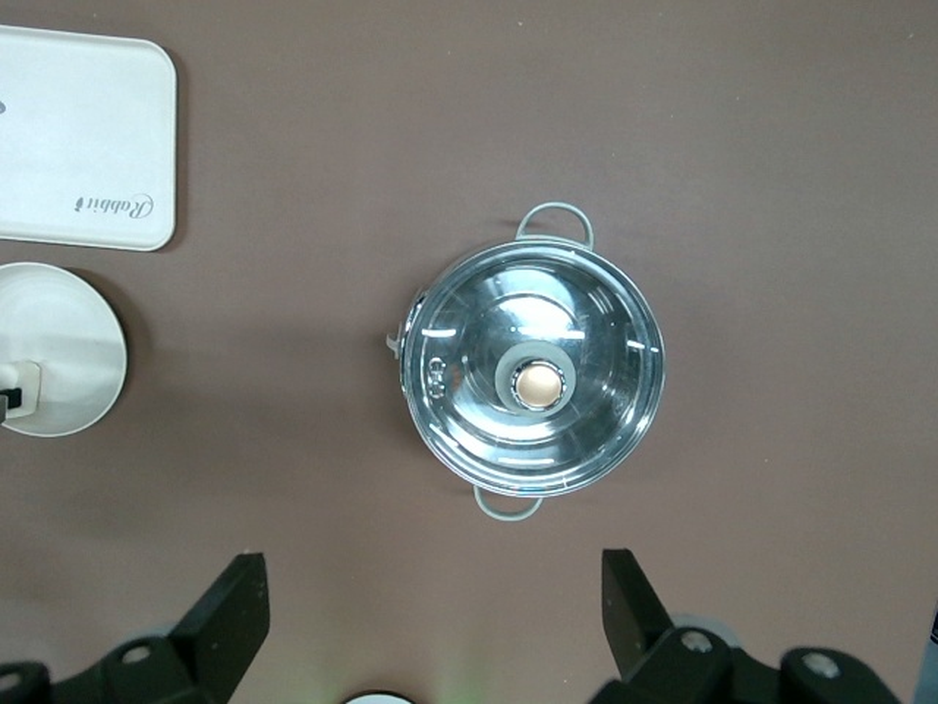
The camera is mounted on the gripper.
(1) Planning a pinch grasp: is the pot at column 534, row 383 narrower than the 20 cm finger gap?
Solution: no
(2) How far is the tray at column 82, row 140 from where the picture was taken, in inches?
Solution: Its depth is about 24.3 in.
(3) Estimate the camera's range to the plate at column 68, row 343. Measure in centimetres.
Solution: The camera is 65.0 cm from the plate at column 68, row 343.
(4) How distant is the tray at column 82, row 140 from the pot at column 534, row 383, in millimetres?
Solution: About 565 mm apart.
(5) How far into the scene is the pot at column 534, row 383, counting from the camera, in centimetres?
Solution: 47.1 cm.
